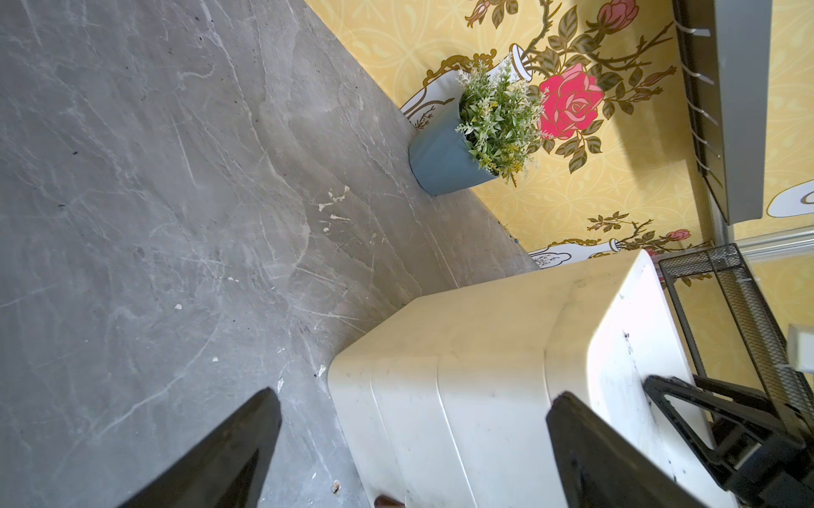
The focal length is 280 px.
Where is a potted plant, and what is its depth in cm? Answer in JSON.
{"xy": [479, 143], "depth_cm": 39.0}
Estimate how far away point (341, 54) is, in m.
0.447
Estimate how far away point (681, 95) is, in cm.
45.3
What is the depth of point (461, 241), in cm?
56.7
